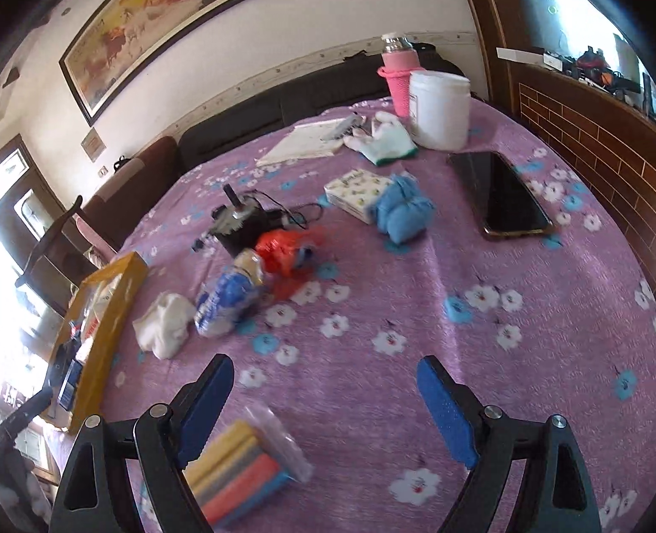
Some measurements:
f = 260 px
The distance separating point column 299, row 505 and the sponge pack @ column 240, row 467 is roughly 0.043m.
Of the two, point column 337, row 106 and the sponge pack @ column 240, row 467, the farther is point column 337, row 106.
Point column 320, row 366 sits 0.169m from the camera.
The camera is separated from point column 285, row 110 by 1.290m.
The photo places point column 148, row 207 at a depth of 1.341m.
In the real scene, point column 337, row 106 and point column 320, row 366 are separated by 1.444m, point to point.
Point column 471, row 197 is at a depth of 0.226m.
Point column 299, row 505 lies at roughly 0.104m from the camera.
